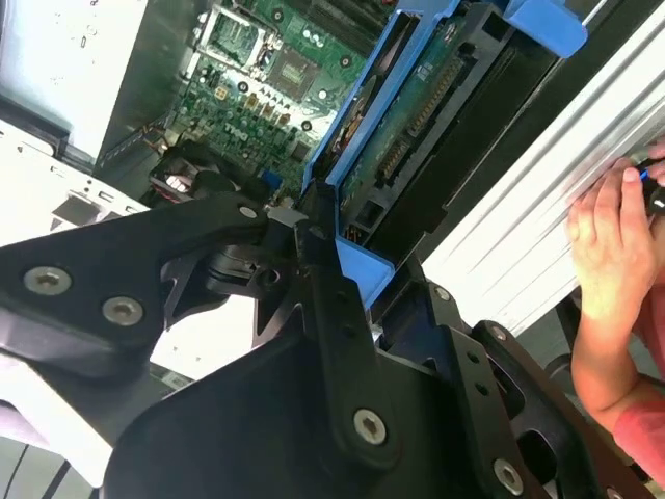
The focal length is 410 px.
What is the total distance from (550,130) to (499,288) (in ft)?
0.706

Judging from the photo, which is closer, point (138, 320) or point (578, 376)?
point (138, 320)

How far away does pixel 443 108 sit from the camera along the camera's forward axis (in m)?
0.110

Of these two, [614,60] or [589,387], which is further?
[589,387]

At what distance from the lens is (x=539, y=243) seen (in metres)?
0.517

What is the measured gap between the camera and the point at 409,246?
0.127 meters

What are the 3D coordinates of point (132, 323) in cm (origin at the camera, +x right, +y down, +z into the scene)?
(-3.2, 1.2, 6.5)

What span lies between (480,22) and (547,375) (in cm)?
9.0

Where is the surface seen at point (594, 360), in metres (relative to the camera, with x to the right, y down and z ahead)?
(0.368, 0.157, 0.569)

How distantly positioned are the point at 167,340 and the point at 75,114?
16.99 inches

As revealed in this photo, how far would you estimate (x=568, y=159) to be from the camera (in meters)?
0.459

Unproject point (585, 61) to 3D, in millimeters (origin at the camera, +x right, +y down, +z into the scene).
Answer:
(155, -113, 248)

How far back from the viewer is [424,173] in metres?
0.118

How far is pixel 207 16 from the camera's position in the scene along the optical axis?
1.186 feet

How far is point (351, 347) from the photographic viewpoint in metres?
0.076

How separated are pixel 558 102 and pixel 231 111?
0.301 m

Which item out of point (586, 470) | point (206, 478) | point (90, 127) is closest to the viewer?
point (206, 478)

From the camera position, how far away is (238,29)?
38.8 centimetres

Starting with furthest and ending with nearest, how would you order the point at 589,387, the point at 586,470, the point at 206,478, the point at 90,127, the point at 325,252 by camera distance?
the point at 589,387
the point at 90,127
the point at 325,252
the point at 586,470
the point at 206,478

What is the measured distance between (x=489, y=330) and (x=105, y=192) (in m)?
0.303

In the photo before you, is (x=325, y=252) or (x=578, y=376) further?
(x=578, y=376)

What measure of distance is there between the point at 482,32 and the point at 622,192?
0.425 m

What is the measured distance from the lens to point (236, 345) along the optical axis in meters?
0.646
